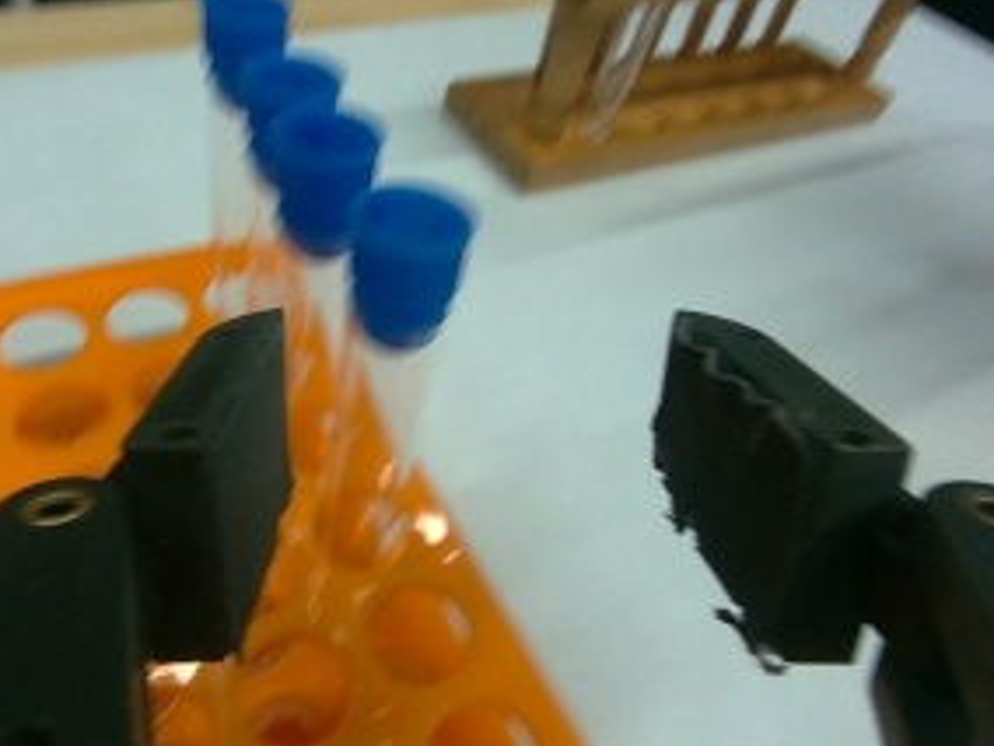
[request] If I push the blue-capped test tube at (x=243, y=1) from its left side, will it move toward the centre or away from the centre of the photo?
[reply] Toward the centre
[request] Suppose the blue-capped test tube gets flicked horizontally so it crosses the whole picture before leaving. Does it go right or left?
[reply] Right
